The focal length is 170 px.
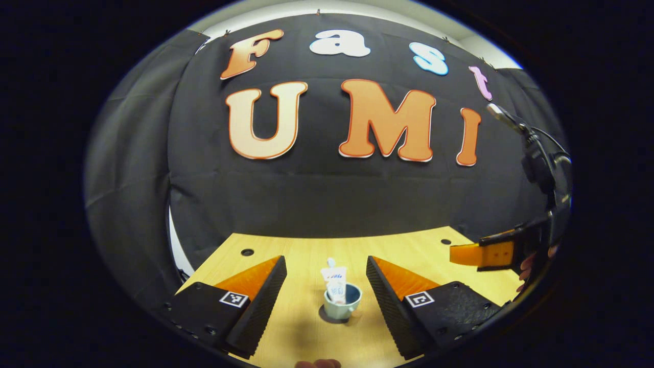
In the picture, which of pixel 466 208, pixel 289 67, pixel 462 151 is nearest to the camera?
pixel 289 67

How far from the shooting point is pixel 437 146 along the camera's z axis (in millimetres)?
529

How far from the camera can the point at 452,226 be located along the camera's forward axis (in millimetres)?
673

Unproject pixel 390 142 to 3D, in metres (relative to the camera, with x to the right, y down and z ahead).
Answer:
(0.224, -0.181, 0.527)

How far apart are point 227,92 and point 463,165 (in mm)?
1082

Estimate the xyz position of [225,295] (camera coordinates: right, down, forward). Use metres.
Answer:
(-0.062, 0.075, 0.063)

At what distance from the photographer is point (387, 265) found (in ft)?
0.408

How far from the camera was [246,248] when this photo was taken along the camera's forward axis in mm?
560

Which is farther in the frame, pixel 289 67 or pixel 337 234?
pixel 337 234

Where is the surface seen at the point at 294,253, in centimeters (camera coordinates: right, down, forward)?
(-12.5, 28.2, 56.4)

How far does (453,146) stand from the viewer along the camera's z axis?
0.529 meters

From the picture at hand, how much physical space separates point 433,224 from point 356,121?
0.639m

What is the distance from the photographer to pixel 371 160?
0.558 metres

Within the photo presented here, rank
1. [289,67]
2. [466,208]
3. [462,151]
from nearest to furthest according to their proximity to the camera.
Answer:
[289,67], [462,151], [466,208]

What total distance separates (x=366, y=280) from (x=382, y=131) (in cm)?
55.9

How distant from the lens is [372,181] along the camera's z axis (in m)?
0.585

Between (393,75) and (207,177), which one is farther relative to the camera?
(207,177)

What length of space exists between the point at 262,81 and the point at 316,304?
836 mm

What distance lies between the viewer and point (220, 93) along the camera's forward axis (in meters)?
0.450

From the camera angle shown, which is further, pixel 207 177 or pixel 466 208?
pixel 466 208

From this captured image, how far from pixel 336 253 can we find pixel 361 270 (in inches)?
5.19

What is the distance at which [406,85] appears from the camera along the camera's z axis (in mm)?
453

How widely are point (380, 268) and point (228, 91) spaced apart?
75.2cm
